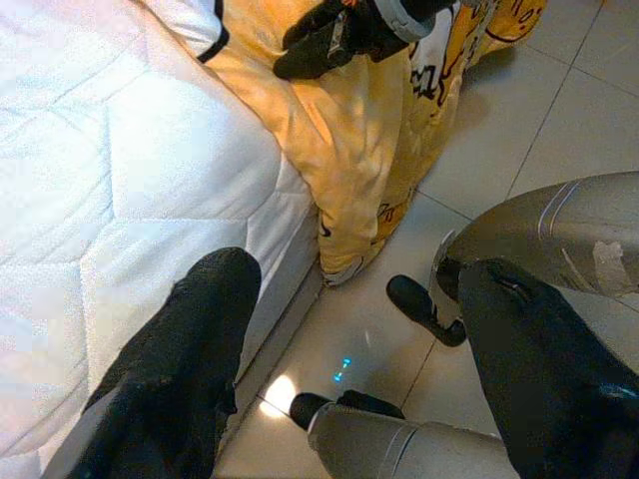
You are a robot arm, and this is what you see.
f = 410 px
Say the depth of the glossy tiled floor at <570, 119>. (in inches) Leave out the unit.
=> 38.3
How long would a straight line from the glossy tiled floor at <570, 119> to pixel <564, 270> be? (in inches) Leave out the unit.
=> 32.1
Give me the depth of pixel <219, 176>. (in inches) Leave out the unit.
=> 11.1
